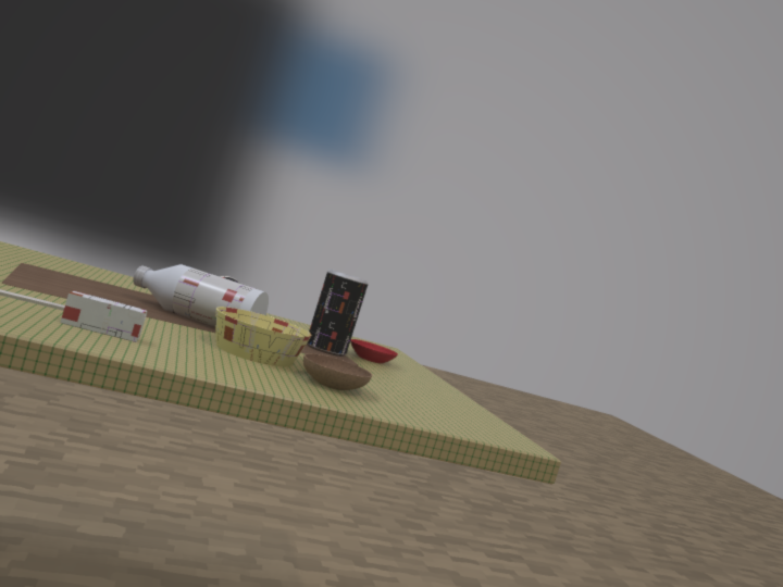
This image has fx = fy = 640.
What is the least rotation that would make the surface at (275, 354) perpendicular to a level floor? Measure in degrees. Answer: 17 degrees.
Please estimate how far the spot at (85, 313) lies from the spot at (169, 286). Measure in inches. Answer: 8.9 inches.
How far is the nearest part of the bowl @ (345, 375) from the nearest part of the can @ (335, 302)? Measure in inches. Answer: 6.7 inches.
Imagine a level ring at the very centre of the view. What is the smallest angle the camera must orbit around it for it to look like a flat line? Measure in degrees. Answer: 2 degrees.
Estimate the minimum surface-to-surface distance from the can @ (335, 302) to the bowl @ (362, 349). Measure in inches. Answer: 0.5 inches.
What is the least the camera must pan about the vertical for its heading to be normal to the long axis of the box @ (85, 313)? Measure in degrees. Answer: 13 degrees.
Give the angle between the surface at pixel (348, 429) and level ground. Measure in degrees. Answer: 90 degrees.
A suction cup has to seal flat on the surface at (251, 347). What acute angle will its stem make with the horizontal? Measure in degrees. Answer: 17 degrees.
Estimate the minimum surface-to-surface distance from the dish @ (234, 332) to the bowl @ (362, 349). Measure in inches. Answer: 7.3 inches.
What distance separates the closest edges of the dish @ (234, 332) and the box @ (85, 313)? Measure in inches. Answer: 3.7 inches.
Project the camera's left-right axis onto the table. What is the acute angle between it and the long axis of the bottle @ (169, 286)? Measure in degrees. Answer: 9 degrees.
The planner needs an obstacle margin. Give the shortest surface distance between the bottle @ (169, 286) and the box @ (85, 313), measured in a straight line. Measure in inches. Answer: 7.3 inches.
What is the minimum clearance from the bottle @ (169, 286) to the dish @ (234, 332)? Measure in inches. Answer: 0.4 inches.
